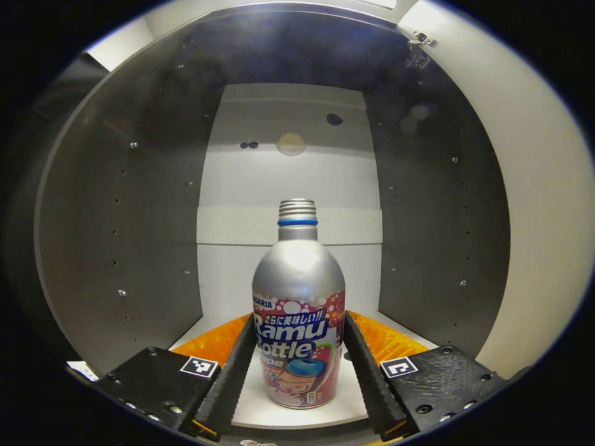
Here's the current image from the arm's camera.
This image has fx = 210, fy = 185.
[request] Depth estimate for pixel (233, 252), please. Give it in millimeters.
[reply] About 340 millimeters
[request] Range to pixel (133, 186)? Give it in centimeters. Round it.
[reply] About 15 centimeters
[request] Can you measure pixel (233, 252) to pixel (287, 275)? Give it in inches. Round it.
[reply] About 10 inches
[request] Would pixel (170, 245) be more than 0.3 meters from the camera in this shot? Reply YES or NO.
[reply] NO
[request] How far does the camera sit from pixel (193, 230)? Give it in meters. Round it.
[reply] About 0.32 meters
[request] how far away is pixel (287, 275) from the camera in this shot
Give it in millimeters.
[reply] About 108 millimeters
